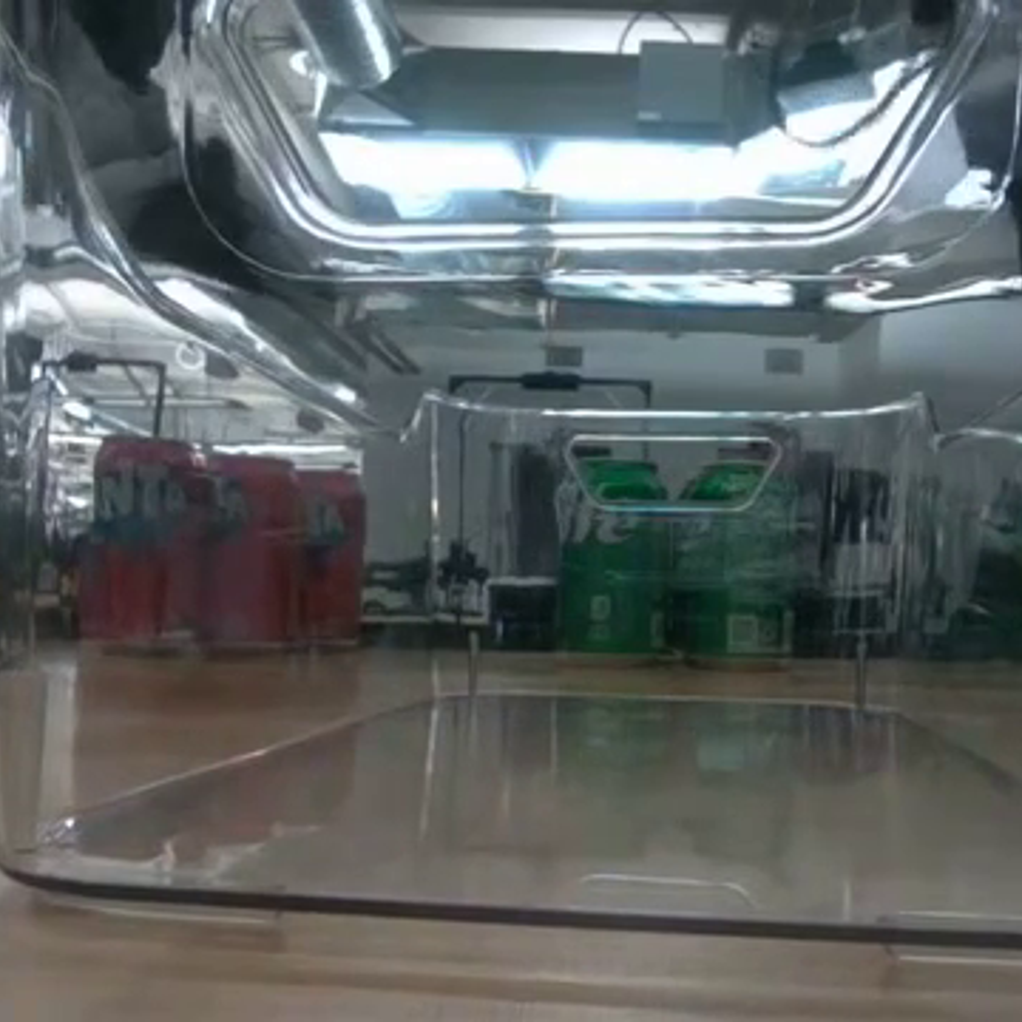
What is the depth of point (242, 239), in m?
0.34
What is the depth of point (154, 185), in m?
0.34
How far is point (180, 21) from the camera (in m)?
0.36
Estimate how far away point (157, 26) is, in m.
0.35
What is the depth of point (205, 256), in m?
0.34
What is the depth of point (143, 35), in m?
0.35
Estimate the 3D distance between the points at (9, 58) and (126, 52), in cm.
9.2
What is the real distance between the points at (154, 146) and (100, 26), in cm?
4.9
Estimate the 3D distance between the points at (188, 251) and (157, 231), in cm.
1.2
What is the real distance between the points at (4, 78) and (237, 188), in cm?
11.9
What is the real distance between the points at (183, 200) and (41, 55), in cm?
7.3
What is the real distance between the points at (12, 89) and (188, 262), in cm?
8.0
